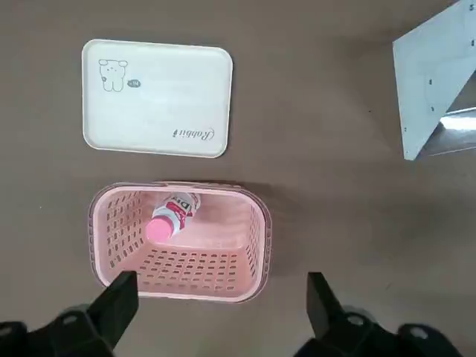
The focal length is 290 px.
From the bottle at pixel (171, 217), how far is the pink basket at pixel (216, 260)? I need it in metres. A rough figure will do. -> roughly 0.21 metres
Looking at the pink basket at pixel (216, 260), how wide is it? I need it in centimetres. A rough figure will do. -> I'd estimate 20 centimetres.
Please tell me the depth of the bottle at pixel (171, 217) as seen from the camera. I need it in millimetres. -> I'd say 454 millimetres.
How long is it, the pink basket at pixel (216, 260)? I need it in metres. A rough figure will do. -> Probably 0.30 metres.
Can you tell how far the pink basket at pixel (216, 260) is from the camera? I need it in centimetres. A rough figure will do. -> Maybe 62 centimetres.
